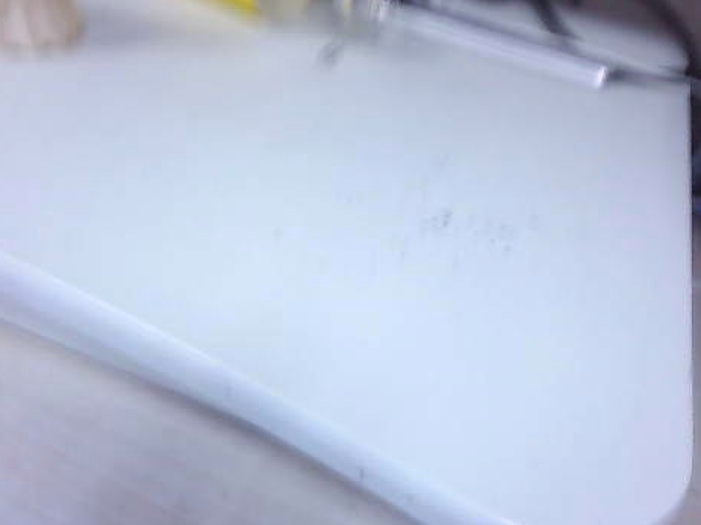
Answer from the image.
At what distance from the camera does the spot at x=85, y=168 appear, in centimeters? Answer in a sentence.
Along the camera's viewing axis, the spot at x=85, y=168 is 26.1 cm out.
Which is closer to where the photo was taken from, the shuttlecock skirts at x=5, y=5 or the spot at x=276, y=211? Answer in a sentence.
Between the shuttlecock skirts at x=5, y=5 and the spot at x=276, y=211, the one that comes first in depth is the spot at x=276, y=211.
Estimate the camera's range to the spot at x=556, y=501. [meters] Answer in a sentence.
The distance from the camera to the spot at x=556, y=501 is 0.177 m.
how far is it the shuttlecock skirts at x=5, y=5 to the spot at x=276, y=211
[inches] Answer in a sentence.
Measured in 3D, the distance from the shuttlecock skirts at x=5, y=5 to the spot at x=276, y=211 is 6.5 in.
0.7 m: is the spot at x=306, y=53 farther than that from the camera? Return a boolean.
False
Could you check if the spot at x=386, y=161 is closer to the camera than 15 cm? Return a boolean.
False
